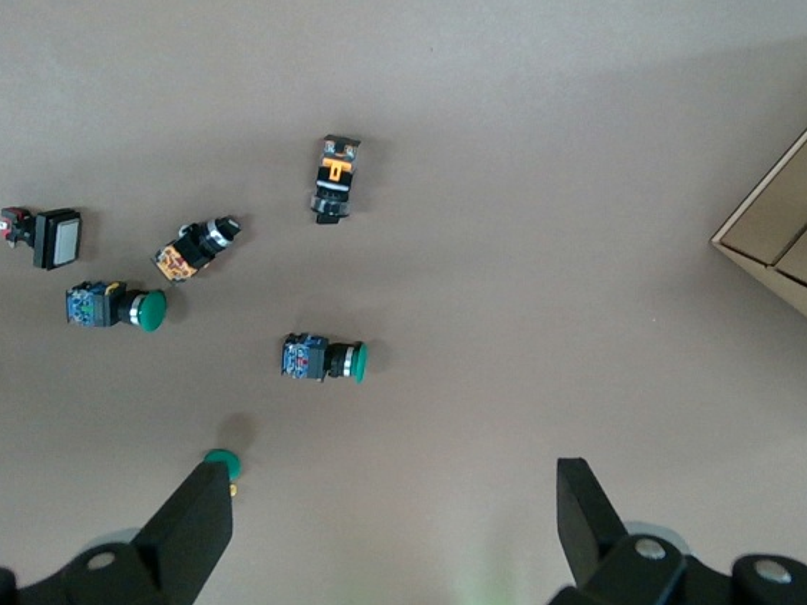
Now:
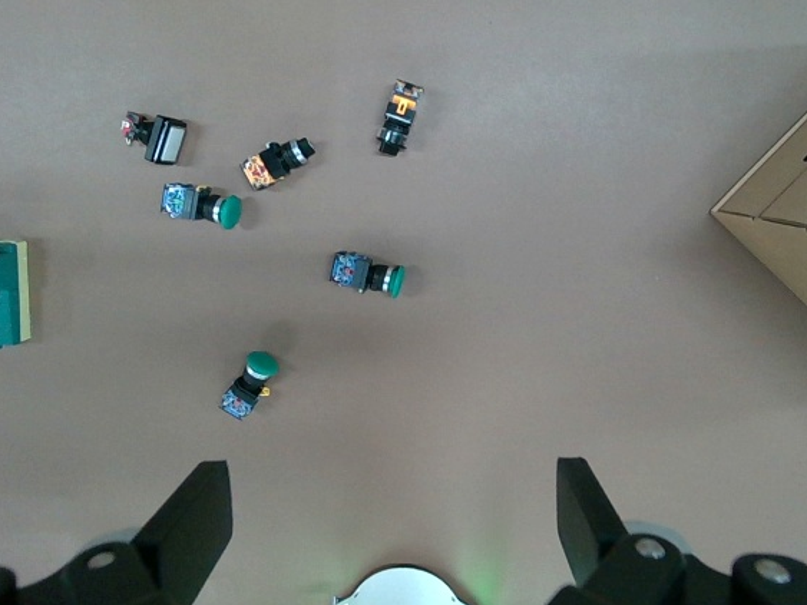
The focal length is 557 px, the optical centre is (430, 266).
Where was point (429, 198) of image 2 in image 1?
[384, 264]
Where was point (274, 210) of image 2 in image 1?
[203, 297]
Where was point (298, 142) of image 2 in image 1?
[218, 223]
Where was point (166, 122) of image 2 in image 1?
[52, 220]
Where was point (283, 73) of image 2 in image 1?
[184, 139]
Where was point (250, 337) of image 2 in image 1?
[202, 436]
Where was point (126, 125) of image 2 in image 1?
[4, 226]
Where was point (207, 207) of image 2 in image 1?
[122, 310]
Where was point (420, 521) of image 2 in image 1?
[420, 589]
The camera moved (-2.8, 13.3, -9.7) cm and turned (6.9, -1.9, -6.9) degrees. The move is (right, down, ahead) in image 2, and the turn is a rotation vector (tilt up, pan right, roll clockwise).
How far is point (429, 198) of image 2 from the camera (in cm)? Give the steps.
Same point in image 1: (384, 264)
Lens distortion: small
Corrected for the turn = (384, 264) rotated by (-6.9, 1.9, 6.9) degrees = (399, 327)
Parallax in y = 327 - 198 = 129 px
Pixels from centre = 327 - 266 = 61 px
Depth = (focal length × move down - pixels from centre × move ahead) / parallax = (557 × 13.3 - 61 × (-9.7)) / 129 = (7408.1 - (-591.7)) / 129 = 7999.8 / 129 = 62.0 cm
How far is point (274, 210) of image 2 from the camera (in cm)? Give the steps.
Same point in image 1: (203, 297)
Lens distortion: small
Corrected for the turn = (203, 297) rotated by (-6.9, 1.9, 6.9) degrees = (216, 338)
Parallax in y = 338 - 210 = 128 px
Pixels from centre = 338 - 266 = 72 px
Depth = (focal length × move down - pixels from centre × move ahead) / parallax = (557 × 13.3 - 72 × (-9.7)) / 128 = (7408.1 - (-698.4)) / 128 = 8106.5 / 128 = 63.3 cm
